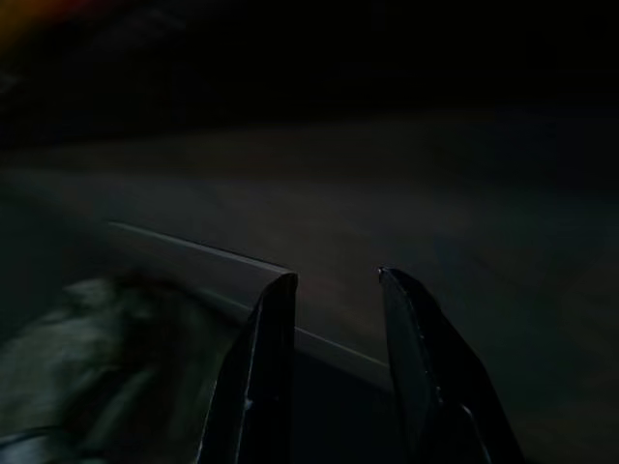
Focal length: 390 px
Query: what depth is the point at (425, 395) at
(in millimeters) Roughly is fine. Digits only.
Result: 69
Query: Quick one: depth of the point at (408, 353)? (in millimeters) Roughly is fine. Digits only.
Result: 80
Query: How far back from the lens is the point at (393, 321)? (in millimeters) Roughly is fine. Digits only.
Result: 93
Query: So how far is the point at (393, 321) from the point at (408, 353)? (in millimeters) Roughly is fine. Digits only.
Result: 14
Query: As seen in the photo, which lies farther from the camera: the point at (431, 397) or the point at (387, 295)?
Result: point at (387, 295)
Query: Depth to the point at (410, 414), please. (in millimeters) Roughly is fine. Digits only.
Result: 74
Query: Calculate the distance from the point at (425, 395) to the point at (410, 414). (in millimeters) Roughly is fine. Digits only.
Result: 8
